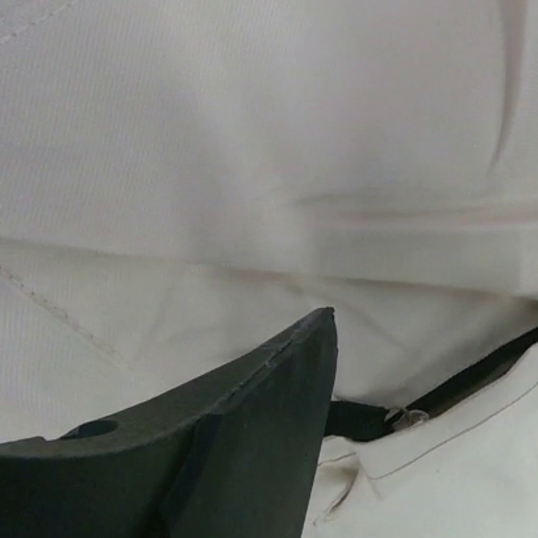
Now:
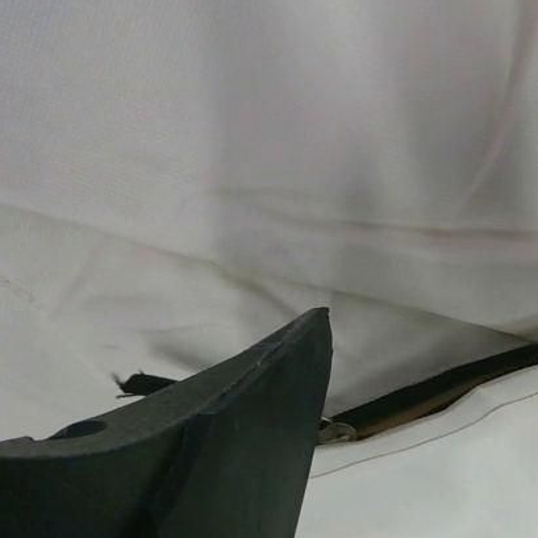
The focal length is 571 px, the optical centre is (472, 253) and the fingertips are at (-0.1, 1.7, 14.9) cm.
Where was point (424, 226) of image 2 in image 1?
[458, 206]
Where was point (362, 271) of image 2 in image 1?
[408, 259]
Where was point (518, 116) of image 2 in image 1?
[519, 96]
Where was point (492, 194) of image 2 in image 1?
[510, 167]
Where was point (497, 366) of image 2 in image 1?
out of view
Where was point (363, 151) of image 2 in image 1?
[394, 142]
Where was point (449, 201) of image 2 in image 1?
[475, 179]
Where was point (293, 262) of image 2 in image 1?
[349, 258]
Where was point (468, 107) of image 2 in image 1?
[478, 95]
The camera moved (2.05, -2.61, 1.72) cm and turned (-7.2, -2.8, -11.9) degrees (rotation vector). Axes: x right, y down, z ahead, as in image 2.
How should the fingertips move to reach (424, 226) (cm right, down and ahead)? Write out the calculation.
Match in image 1: (458, 206)
Lens distortion: small
With the camera's turn undone = (458, 206) rotated by (7.2, 2.8, 11.9) degrees = (503, 134)
Disparity in y = 134 - 226 = -92 px
Pixels from centre = 134 - 253 = -119 px
Depth = (focal length · move down - pixels from centre · move ahead) / disparity = (571 · (-2.61) - (-119) · 1.72) / (-92) = (-1490.31 - (-204.68)) / (-92) = -1285.63 / (-92) = 14.0 cm
Right of the camera = (x - centre x) · depth / focal length = (424 - 472) · 14.0 / 571 = -1.2 cm
Down from the camera = (y - centre y) · depth / focal length = (226 - 253) · 14.0 / 571 = -0.7 cm
Offset = (right, down, depth) - fingertips = (-1.2, -0.7, 14.0) - (-0.1, 1.7, 14.9) = (-1.1, -2.4, -0.9) cm
Between the fingers? no
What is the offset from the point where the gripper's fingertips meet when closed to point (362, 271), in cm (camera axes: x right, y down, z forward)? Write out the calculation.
Match in image 1: (408, 259)
Lens distortion: small
With the camera's turn undone = (408, 259) rotated by (7.2, 2.8, 11.9) degrees = (443, 177)
Disparity in y = 177 - 271 = -94 px
Pixels from centre = 177 - 253 = -76 px
Depth = (focal length · move down - pixels from centre · move ahead) / disparity = (571 · (-2.61) - (-76) · 1.72) / (-94) = (-1490.31 - (-130.72)) / (-94) = -1359.59 / (-94) = 14.5 cm
Right of the camera = (x - centre x) · depth / focal length = (362 - 472) · 14.5 / 571 = -2.8 cm
Down from the camera = (y - centre y) · depth / focal length = (271 - 253) · 14.5 / 571 = 0.5 cm
Offset = (right, down, depth) - fingertips = (-2.8, 0.5, 14.5) - (-0.1, 1.7, 14.9) = (-2.7, -1.2, -0.4) cm
Between the fingers? maybe
